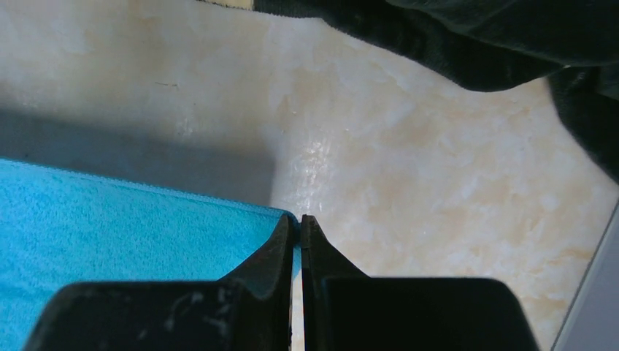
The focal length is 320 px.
**Question:** Distance of the point at 193,182 from the lens?
**Answer:** 206 millimetres.

**Question:** Distance of the point at 9,220 from the lens?
**Answer:** 145 millimetres.

**Question:** Distance of the point at 200,208 from the lens?
**Answer:** 146 millimetres.

**Question:** Distance of the point at 342,98 from the lens?
**Answer:** 208 millimetres.

**Question:** Distance of the point at 577,118 from the lens?
**Answer:** 229 millimetres.

**Question:** Distance of the point at 266,22 from the lens?
**Answer:** 190 millimetres.

**Question:** How far off is the point at 25,77 from whoever took this picture?
**Answer:** 177 millimetres.

**Question:** Compute the norm of the vector from the point at 200,208 to the point at 577,118.
**Answer:** 268 millimetres.

